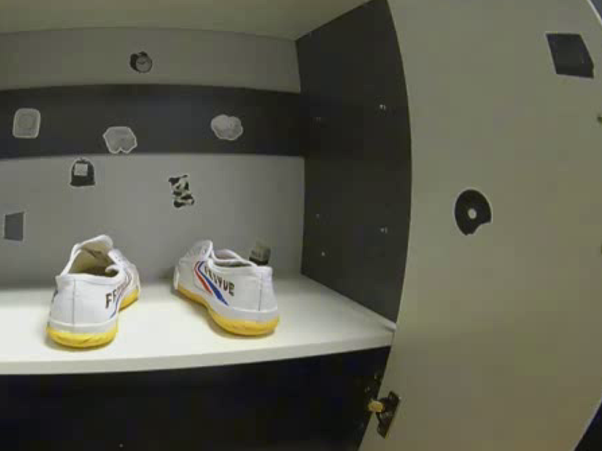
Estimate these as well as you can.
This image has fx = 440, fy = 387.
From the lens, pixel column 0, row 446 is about 0.36m away.
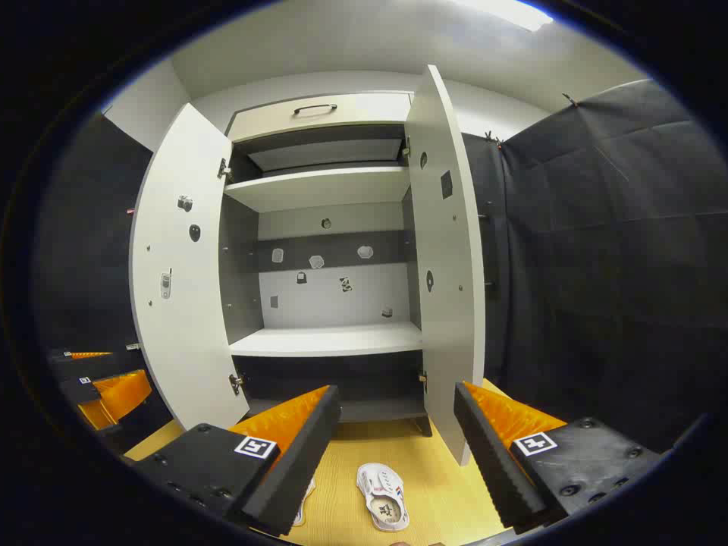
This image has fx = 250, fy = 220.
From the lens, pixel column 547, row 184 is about 0.78m away.
